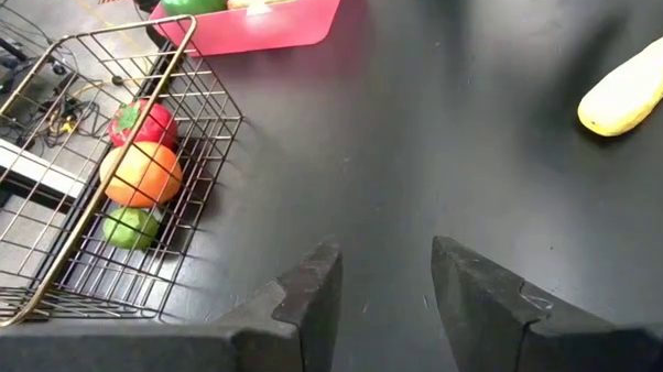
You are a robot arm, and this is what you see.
Projected onto the approach axis, the distance from the fingertips to the fruit near (x=143, y=175) comes to 23 centimeters.
Measured left/right from the fingertips, the fruit near (x=143, y=175) sits 22 centimeters to the left.
Straight-line range from the fingertips to the green lime: 34 centimeters.
